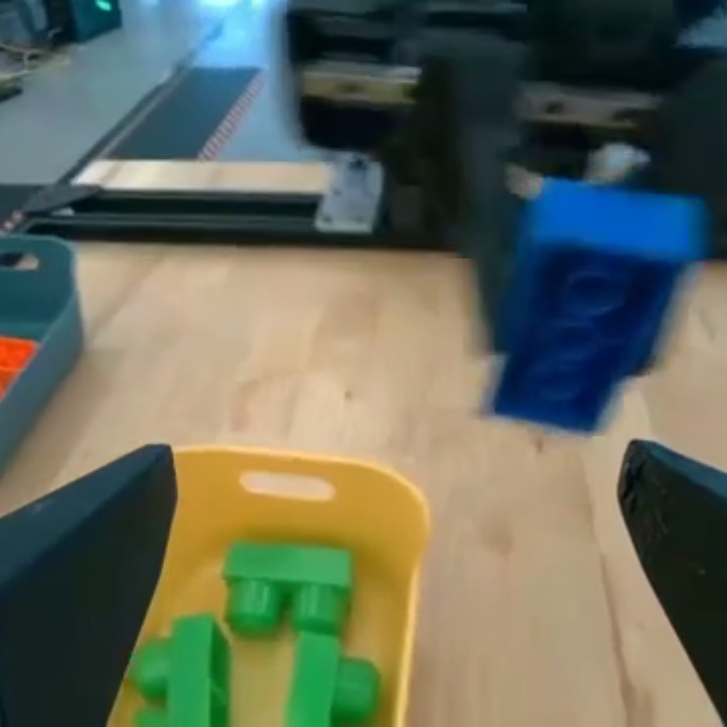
Of the green block at (336, 683) or the blue block at (612, 241), which would a right-moving sweep hit last? Format: JSON -> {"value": "the blue block"}
Approaching the green block at (336, 683) to sweep it apart from the blue block at (612, 241): come at it from the right or left, in camera terms? Format: JSON -> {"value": "right"}
Would the blue block at (612, 241) need a longer hook than the green block at (336, 683) to pull it in to the camera? Format: JSON -> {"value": "no"}
